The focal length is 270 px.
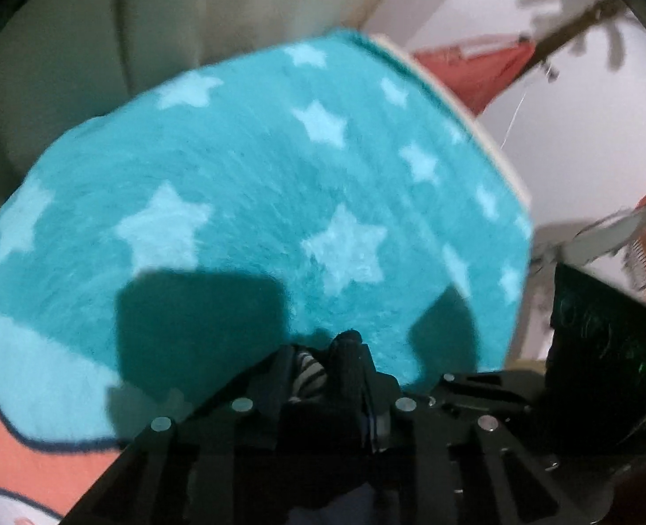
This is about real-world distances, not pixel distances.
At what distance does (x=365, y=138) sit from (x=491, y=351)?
22.8 cm

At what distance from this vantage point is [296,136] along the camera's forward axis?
184 millimetres

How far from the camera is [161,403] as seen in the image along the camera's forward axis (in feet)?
0.345

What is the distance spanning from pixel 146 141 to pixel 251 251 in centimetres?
10.2

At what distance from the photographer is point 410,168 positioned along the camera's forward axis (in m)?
0.230

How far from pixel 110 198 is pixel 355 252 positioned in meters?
0.156

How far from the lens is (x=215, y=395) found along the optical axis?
0.116 metres

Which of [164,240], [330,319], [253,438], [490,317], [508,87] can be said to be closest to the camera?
[253,438]

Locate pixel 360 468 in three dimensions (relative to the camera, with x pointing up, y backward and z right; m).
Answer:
(-0.056, -0.059, 0.010)

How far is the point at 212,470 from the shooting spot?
47 mm

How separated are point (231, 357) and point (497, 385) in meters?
0.155

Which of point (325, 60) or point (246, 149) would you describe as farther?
point (325, 60)

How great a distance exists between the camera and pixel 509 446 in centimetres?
5.2

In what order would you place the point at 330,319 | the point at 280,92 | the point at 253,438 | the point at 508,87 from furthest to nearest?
the point at 508,87 → the point at 280,92 → the point at 330,319 → the point at 253,438

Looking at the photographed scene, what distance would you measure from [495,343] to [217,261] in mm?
256

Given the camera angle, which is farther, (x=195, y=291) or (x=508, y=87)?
(x=508, y=87)

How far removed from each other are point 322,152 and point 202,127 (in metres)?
0.087

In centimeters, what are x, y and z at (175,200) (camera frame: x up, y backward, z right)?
(3.6, -13.4, -8.3)

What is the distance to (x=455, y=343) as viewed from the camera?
19.6cm

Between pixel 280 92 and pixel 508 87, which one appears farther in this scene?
pixel 508 87

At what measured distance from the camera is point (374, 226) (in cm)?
18.9

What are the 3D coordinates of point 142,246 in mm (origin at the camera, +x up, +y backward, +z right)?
(10, -121, -95)

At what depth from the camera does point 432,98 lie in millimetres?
305
